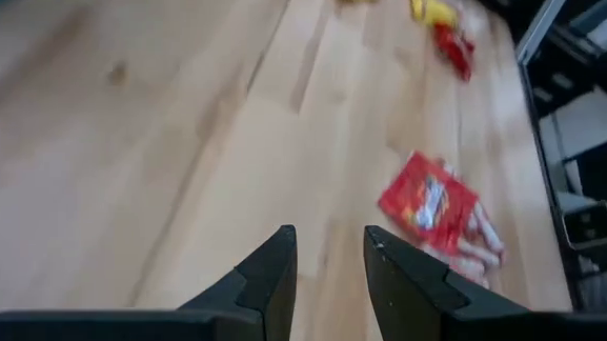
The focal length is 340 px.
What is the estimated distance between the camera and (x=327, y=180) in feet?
0.87

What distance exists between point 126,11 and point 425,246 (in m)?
0.29

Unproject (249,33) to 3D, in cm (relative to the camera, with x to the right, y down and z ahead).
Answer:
(-4.8, -12.1, 30.4)

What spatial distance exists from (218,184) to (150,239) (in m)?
0.05

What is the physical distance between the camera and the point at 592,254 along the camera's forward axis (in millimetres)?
341

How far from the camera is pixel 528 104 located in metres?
0.50

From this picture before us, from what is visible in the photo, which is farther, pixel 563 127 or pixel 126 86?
pixel 563 127

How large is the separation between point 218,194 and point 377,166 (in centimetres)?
14.3

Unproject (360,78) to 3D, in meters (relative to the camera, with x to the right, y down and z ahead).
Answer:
(0.057, -0.092, 0.345)

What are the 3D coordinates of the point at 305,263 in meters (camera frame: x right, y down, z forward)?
(0.001, 0.062, 0.225)

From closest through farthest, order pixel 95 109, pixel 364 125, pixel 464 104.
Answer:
pixel 95 109
pixel 364 125
pixel 464 104

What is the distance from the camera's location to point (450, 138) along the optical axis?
36.8cm

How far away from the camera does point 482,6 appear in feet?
1.95

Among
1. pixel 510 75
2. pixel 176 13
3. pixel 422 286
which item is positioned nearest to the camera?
pixel 422 286

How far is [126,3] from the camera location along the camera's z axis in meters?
0.26

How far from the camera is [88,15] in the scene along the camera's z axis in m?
0.24

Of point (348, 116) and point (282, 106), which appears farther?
point (348, 116)

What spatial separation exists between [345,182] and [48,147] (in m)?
0.20

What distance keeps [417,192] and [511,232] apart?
12.9cm

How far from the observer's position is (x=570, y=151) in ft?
8.17

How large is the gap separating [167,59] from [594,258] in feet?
1.44

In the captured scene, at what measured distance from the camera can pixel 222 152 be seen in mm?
236

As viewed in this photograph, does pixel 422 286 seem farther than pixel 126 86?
No
